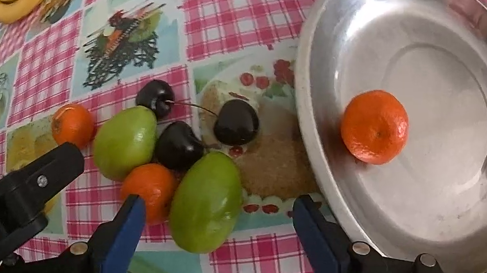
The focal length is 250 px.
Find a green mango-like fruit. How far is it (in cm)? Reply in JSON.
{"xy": [205, 207], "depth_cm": 11.8}
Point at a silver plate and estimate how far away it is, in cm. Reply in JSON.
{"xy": [399, 30], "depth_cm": 14.2}
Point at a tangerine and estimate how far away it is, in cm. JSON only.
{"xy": [374, 122], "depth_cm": 10.6}
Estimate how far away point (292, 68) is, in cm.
15.8
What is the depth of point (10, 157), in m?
0.215
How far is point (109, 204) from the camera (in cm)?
16.7
